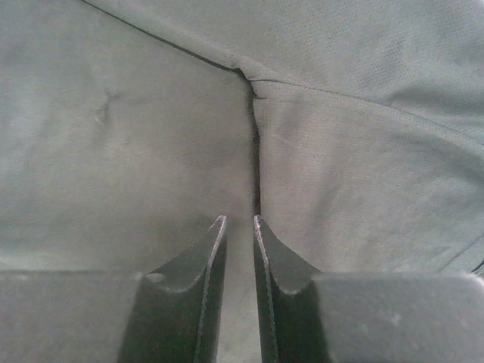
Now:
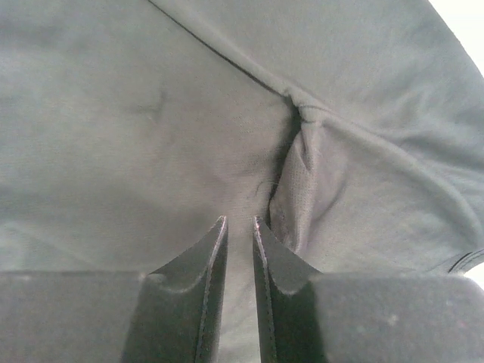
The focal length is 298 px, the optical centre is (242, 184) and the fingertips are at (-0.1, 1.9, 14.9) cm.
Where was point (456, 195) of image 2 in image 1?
[479, 150]
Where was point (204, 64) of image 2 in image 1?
[143, 51]
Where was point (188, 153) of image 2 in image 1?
[154, 153]
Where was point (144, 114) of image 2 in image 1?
[94, 117]
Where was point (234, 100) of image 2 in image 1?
[184, 85]
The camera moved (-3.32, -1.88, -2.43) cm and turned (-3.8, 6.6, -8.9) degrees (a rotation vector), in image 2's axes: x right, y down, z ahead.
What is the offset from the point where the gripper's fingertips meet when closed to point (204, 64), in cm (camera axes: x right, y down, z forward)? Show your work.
Match in image 1: (143, 51)
Lens distortion: small
Without the rotation = (143, 51) rotated by (3.8, -6.6, 8.9) degrees = (125, 2)
Parallax in x = 125 − 204 = -79 px
Pixels from centre = 125 − 242 = -117 px
Depth = (focal length × move right − pixels from centre × move ahead) / parallax = (298 × (-3.32) − (-117) × (-2.43)) / (-79) = (-989.36 − 284.31) / (-79) = -1273.67 / (-79) = 16.1 cm
Right of the camera = (x − centre x) × depth / focal length = (204 − 242) × 16.1 / 298 = -2.1 cm
Down from the camera = (y − centre y) × depth / focal length = (64 − 184) × 16.1 / 298 = -6.5 cm
From the fingertips = (right, down, depth) − fingertips = (-2.1, -6.5, 16.1) − (-0.1, 1.9, 14.9) = (-2.0, -8.4, 1.2) cm
Between the fingers? no
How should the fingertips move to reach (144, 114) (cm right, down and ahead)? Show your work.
Match in image 1: (94, 117)
Lens distortion: small
Without the rotation = (94, 117) rotated by (3.8, -6.6, 8.9) degrees = (60, 64)
Parallax in x = 60 − 144 = -84 px
Pixels from centre = 60 − 242 = -182 px
Depth = (focal length × move right − pixels from centre × move ahead) / parallax = (298 × (-3.32) − (-182) × (-2.43)) / (-84) = (-989.36 − 442.26) / (-84) = -1431.62 / (-84) = 17.0 cm
Right of the camera = (x − centre x) × depth / focal length = (144 − 242) × 17.0 / 298 = -5.6 cm
Down from the camera = (y − centre y) × depth / focal length = (114 − 184) × 17.0 / 298 = -4.0 cm
From the fingertips = (right, down, depth) − fingertips = (-5.6, -4.0, 17.0) − (-0.1, 1.9, 14.9) = (-5.5, -5.9, 2.1) cm
Between the fingers? no
